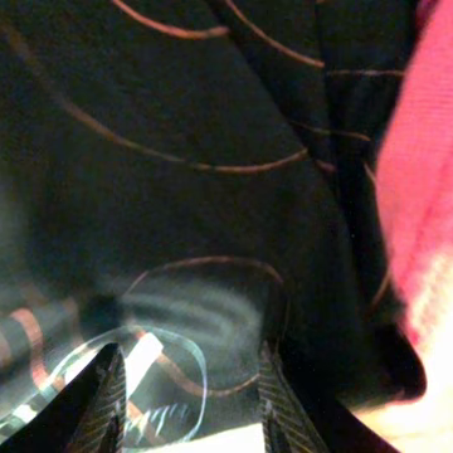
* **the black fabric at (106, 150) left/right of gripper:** left
